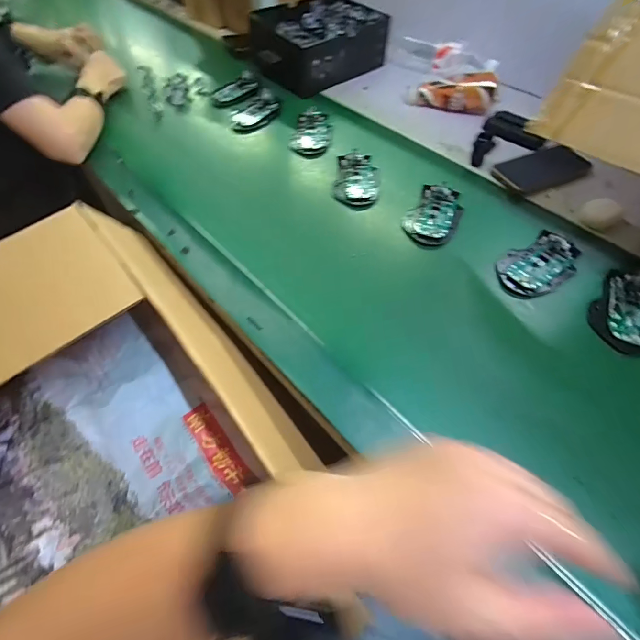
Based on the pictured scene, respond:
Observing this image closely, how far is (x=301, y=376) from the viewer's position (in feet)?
1.286

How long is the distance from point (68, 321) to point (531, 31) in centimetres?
90.7

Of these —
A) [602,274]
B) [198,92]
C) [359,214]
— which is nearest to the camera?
[602,274]

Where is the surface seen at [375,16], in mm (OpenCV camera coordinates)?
(112, -616, 743)

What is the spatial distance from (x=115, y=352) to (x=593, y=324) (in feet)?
1.997

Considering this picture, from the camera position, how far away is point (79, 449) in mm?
429

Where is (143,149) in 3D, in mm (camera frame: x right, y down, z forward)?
(-309, -299, 641)

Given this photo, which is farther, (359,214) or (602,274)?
(359,214)

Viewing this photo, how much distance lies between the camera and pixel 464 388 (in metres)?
0.498

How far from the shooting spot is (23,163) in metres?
0.575

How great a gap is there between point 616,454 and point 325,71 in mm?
766

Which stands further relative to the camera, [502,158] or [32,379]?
[502,158]

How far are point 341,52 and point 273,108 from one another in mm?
178

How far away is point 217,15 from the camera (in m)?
0.903

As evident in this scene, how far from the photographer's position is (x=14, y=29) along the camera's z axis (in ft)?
2.469

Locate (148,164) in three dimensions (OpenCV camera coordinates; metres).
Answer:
(-0.288, -0.262, 0.614)

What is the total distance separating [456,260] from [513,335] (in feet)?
0.397

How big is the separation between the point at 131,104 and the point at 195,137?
18.4 cm

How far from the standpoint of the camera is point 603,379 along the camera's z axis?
39.7cm

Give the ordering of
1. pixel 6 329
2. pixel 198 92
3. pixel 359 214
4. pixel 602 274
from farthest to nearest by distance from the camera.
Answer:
pixel 198 92 → pixel 359 214 → pixel 602 274 → pixel 6 329

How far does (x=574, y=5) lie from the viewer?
0.598 meters

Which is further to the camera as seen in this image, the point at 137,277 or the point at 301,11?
the point at 301,11

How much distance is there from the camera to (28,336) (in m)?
0.405
